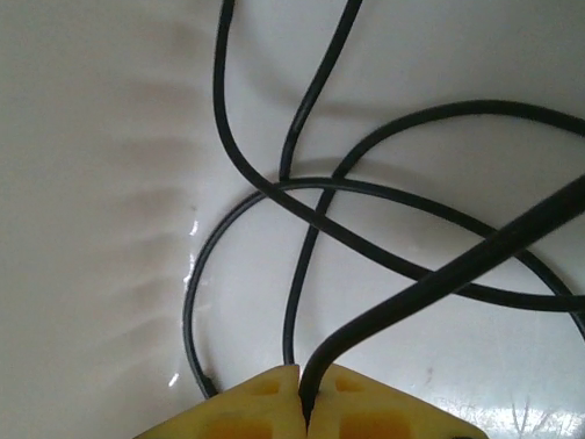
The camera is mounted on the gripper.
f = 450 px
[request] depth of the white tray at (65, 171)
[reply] About 10.3 cm
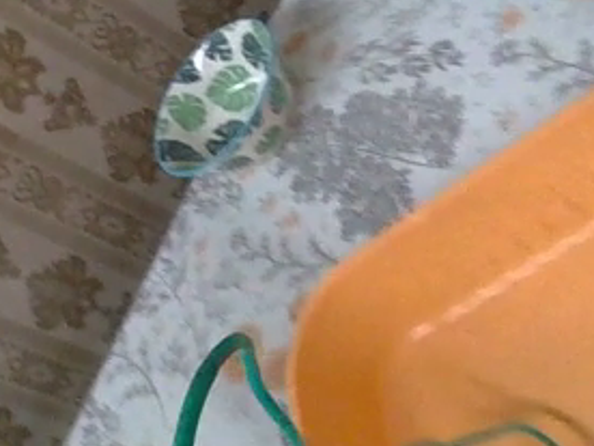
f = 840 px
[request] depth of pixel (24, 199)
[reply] About 66.3 cm
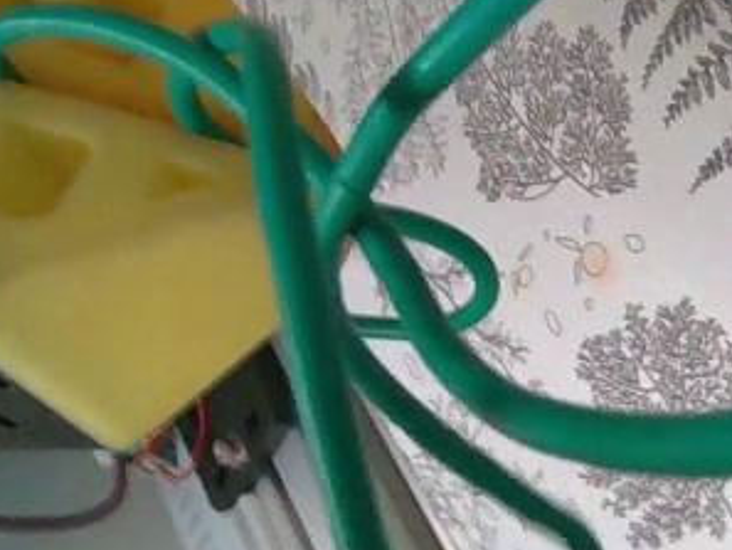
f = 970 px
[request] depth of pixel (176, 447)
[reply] About 43.4 cm
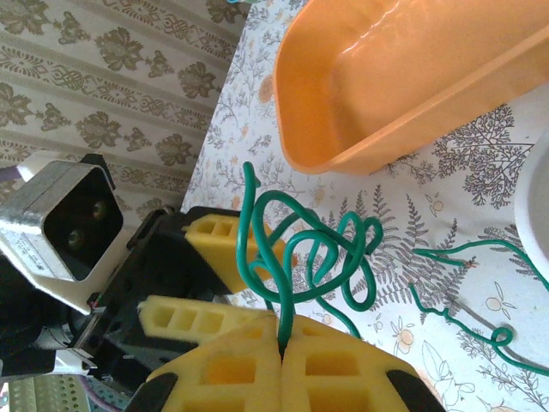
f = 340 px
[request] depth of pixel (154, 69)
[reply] About 58.1 cm
